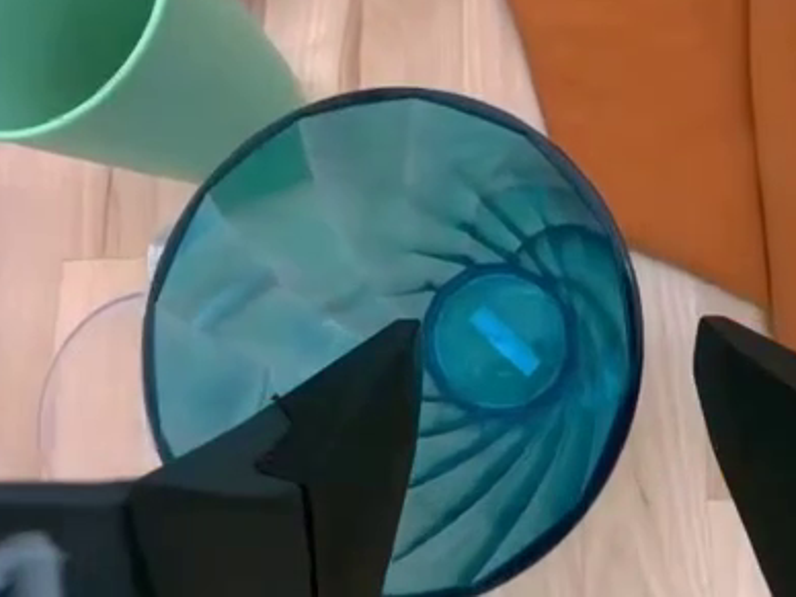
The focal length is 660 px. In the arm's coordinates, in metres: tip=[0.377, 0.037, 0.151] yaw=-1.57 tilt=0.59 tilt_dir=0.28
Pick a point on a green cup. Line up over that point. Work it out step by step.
Green cup: at (29, 3)
Where the gripper would land: (592, 355)
Offset right in the picture ≈ -0.173 m
Offset up in the picture ≈ 0.110 m
Picture right, in the arm's axes = (cos(yaw), sin(yaw)) = (cos(-1.57), sin(-1.57)) = (0.001, -1.000)
Picture up, in the arm's axes = (-sin(yaw), cos(yaw)) = (1.000, 0.001)
Move = offset right × picture right + offset up × picture up = -0.173 × (0.001, -1.000) + 0.110 × (1.000, 0.001) = (0.110, 0.173) m
New position = tip + move = (0.377, 0.037) + (0.110, 0.173) = (0.487, 0.210) m
Length of the move = √(0.110² + 0.173²) = 0.205 m
Already lined up (within 0.02 m)? 0.205 ≥ 0.02, so no
